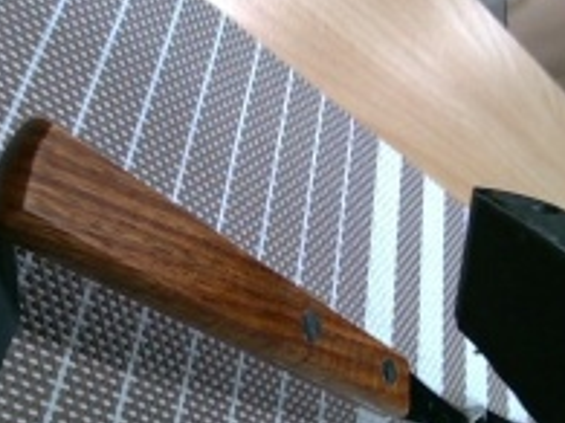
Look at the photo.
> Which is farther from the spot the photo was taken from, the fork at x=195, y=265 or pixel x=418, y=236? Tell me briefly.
It would be pixel x=418, y=236.
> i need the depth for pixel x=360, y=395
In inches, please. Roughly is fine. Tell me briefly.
It's about 5 inches away.
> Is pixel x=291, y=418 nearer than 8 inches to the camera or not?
Yep.
